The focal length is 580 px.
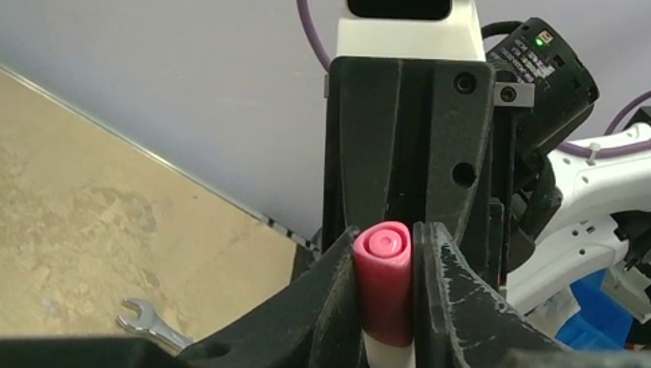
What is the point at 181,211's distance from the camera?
69.2 cm

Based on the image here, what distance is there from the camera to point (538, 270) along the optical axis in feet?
1.61

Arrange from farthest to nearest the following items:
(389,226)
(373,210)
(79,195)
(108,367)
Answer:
(79,195) > (373,210) > (389,226) > (108,367)

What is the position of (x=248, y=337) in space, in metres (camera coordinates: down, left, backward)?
(0.021, 0.010, -0.085)

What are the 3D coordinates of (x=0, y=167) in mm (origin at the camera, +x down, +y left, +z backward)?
(-18, 293, -587)

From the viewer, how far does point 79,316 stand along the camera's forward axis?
0.53m

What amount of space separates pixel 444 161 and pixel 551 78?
12.2cm

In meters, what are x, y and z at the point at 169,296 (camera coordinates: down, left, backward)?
(0.105, 0.144, -0.595)

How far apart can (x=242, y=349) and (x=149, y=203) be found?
2.013 feet

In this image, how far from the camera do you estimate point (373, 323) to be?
0.417ft

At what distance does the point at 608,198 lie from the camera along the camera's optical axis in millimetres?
398

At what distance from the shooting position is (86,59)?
2.393 ft

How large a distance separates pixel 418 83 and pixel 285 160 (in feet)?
1.95

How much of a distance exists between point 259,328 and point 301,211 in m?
0.73

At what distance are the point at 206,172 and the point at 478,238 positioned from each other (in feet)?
2.10

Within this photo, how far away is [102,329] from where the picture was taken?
527mm

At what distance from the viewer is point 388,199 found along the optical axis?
18.1 centimetres

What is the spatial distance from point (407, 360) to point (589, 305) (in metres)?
0.90

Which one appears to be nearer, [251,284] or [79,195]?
[79,195]

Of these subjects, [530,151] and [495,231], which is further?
[530,151]

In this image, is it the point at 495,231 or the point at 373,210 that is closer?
the point at 373,210

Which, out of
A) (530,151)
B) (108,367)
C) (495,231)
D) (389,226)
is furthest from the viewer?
(530,151)

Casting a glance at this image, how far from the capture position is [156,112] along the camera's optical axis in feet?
2.49
